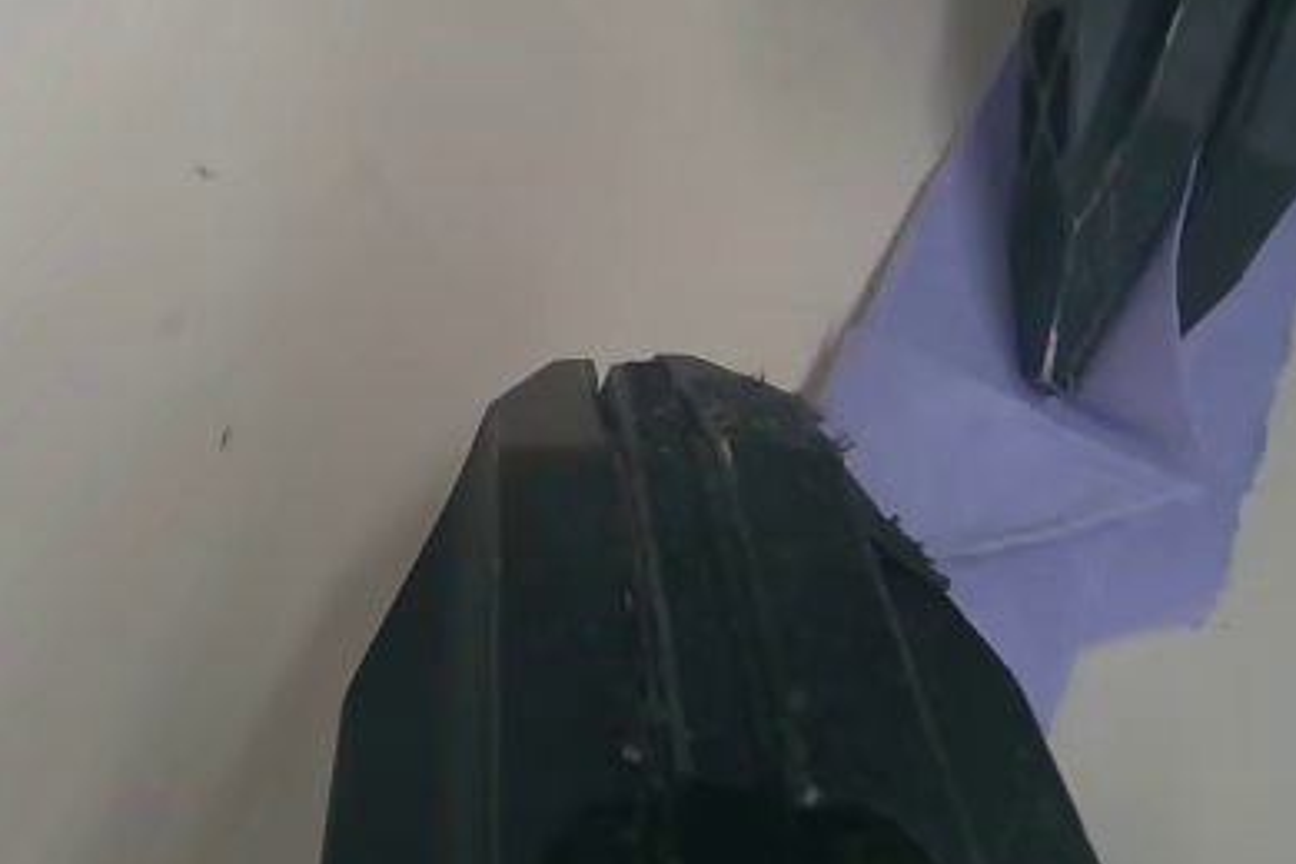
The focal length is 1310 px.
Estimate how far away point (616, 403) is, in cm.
8.1
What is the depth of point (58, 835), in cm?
10.6
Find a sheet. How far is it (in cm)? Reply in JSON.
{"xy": [1025, 460], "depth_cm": 12.5}
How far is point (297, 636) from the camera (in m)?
0.114
